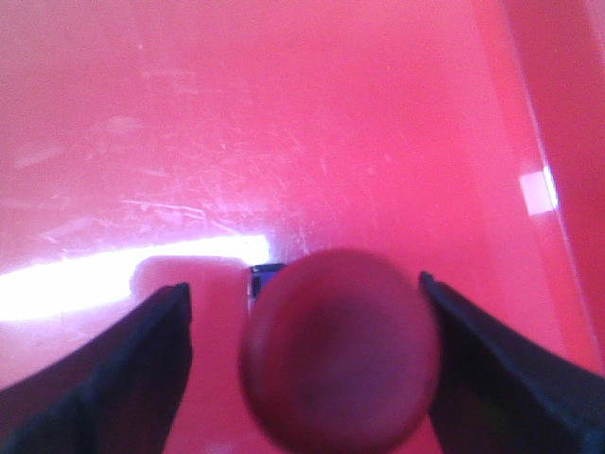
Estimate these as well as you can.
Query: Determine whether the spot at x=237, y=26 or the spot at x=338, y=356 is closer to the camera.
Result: The spot at x=338, y=356 is closer.
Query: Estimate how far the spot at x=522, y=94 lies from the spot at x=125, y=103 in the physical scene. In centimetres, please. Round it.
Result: Roughly 15 cm.
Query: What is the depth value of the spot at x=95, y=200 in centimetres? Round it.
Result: That's 15 cm.
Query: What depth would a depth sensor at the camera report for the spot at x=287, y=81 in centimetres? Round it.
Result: I'd say 17 cm.
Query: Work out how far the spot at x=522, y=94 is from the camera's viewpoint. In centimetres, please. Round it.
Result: About 19 cm.
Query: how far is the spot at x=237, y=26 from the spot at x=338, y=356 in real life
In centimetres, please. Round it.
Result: Around 13 cm.
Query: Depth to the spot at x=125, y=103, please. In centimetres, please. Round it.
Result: Roughly 16 cm.
